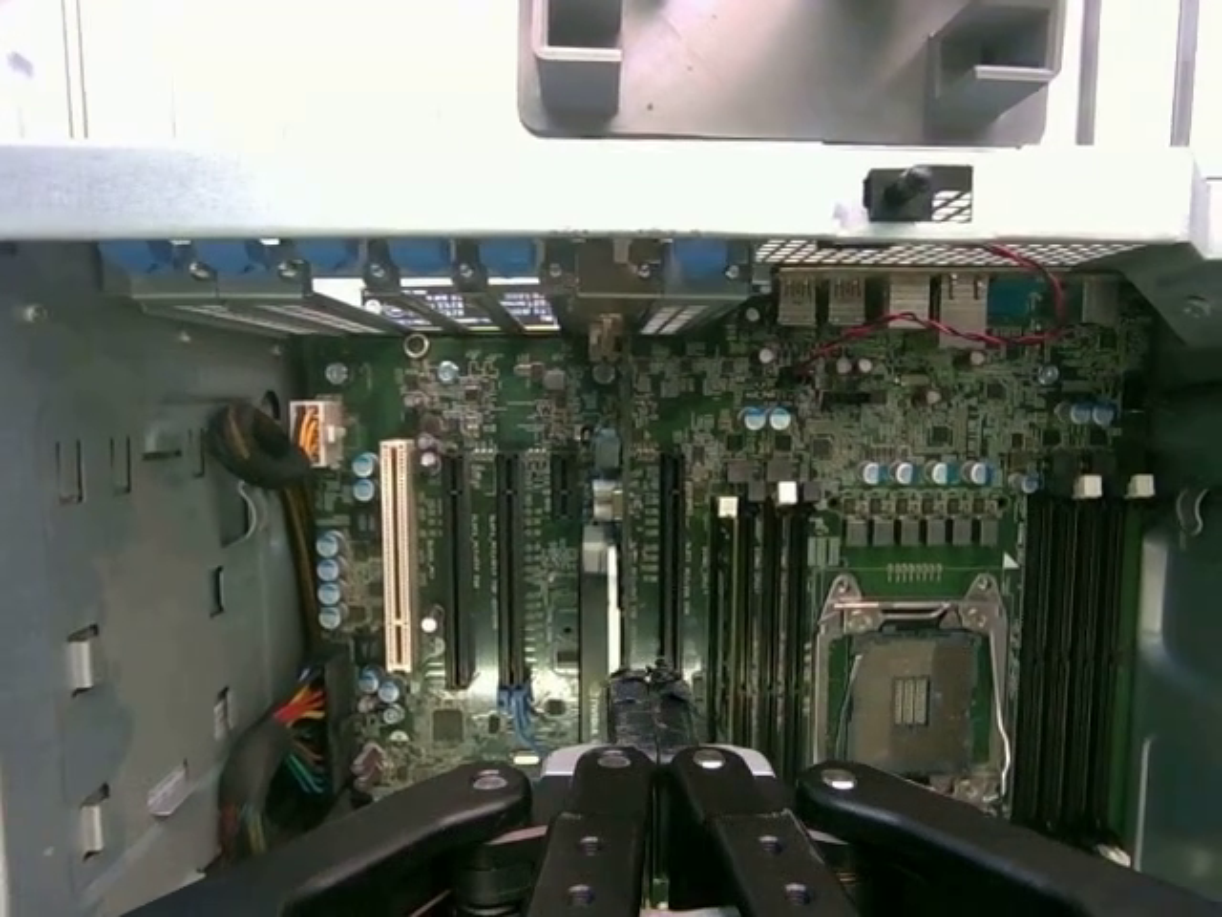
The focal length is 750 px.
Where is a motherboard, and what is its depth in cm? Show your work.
Position in the image: (774, 507)
Edges: (317, 539), (1123, 547)
Apparent size = sqrt((1123 - 317)^2 + (547 - 539)^2) = 806 px
Physical size ≈ 31.0 cm
Depth = focal length * physical size / apparent size = 750 * 31.0 / 806 = 28.8 cm
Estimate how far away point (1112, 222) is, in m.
0.134
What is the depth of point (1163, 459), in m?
0.282
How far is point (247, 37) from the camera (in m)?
0.289
